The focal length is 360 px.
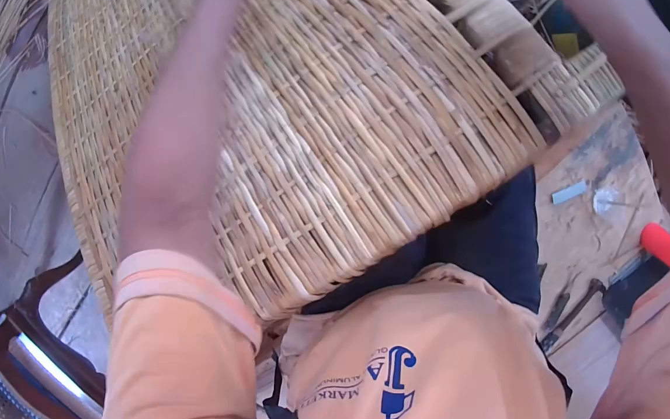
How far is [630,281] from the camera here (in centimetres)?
57.2

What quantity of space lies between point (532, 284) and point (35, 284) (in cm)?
100.1

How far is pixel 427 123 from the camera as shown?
0.30m

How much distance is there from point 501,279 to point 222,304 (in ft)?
1.13

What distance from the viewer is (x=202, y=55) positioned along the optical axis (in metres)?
0.27

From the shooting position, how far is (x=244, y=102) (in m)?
0.35

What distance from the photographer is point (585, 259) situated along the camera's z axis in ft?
1.82

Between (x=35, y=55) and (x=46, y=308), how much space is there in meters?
1.00

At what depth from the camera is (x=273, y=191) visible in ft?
1.10

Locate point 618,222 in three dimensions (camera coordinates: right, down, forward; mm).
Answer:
(534, 24, 520)

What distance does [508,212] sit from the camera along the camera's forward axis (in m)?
0.42

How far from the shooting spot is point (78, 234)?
1.197 feet

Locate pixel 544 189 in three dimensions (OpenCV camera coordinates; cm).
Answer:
(34.2, -3.3, 51.6)

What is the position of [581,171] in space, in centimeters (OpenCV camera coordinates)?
(41.1, -6.3, 49.5)

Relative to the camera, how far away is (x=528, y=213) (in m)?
0.43
